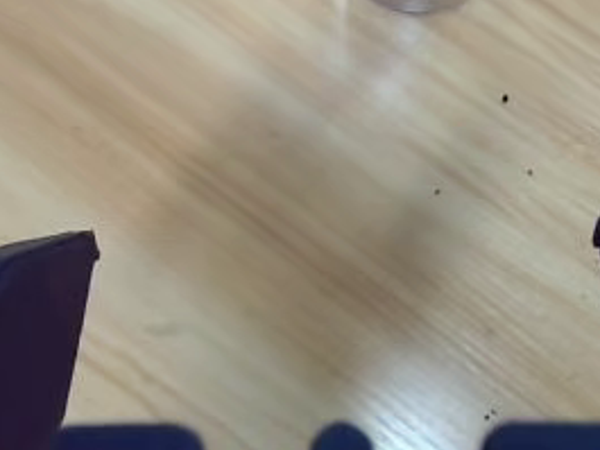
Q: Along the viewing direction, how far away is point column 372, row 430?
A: about 0.261 metres
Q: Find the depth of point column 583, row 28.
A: about 0.282 metres
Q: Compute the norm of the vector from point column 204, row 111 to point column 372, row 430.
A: about 0.147 metres
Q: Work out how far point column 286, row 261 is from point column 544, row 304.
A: about 0.106 metres
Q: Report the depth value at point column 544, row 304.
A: about 0.266 metres
